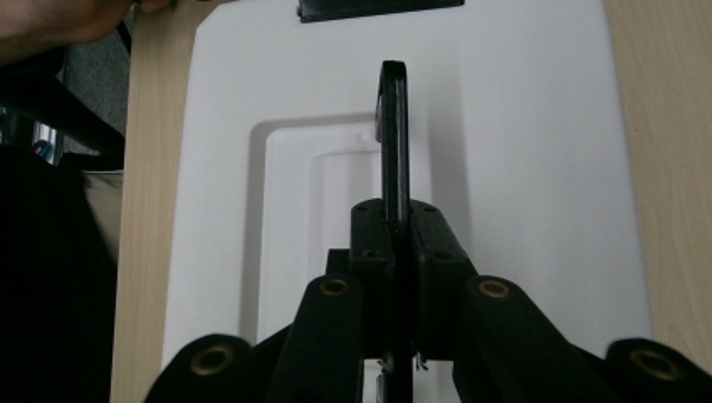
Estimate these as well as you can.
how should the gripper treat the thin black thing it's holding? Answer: keep a steady, gentle grip on its flat sides so it doesn't slip or get scratched.
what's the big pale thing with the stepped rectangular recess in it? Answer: it looks like a white plastic panel or lid with a molded recess, lying on the table.
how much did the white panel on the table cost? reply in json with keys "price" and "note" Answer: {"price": null, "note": "can't tell the price from the photo"}
Is the camera closer to the spot near (x=523, y=168) than to the spot near (x=395, y=126)? Answer: No
